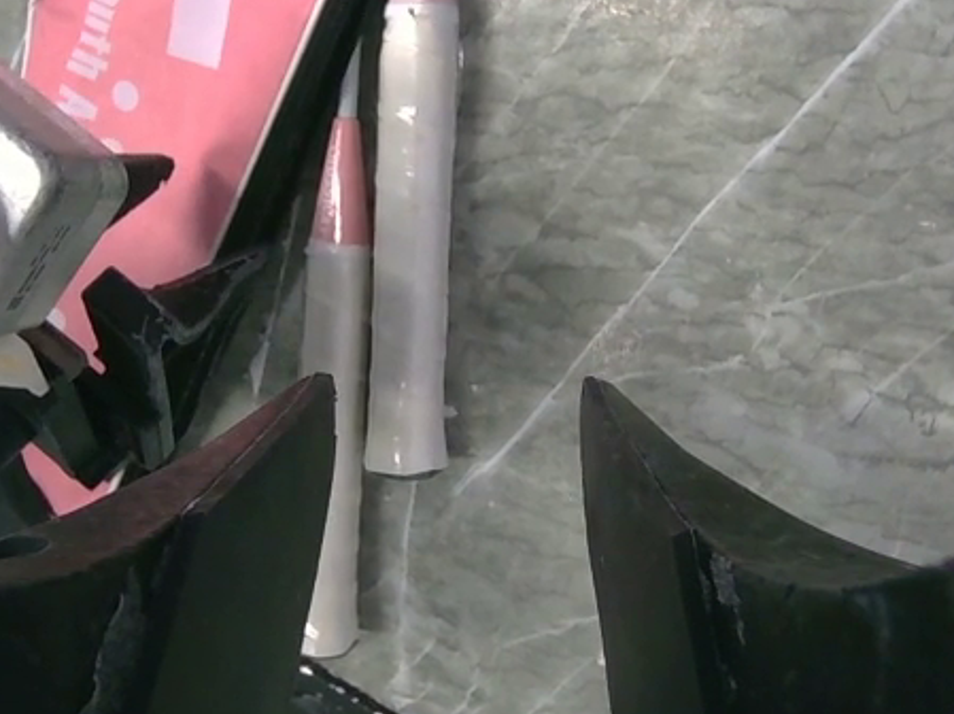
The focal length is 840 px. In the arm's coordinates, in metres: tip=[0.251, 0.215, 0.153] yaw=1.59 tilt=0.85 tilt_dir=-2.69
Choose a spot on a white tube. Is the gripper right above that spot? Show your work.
White tube: pixel (417, 77)
Going straight down, the gripper lands at: (655, 303)
Error right in the image ≈ -0.075 m
Error up in the image ≈ 0.073 m
Image right, in the arm's axes = (cos(yaw), sin(yaw)) = (cos(1.59), sin(1.59)) = (-0.019, 1.000)
Image up, in the arm's axes = (-sin(yaw), cos(yaw)) = (-1.000, -0.019)
Move = error right × image right + error up × image up = -0.075 × (-0.019, 1.000) + 0.073 × (-1.000, -0.019) = (-0.072, -0.076) m
Goal = tip + move = (0.251, 0.215) + (-0.072, -0.076) = (0.179, 0.139) m
Distance to move = √((-0.072)² + (-0.076)²) = 0.105 m
Lined up (within 0.02 m)? 0.105 ≥ 0.02, so no
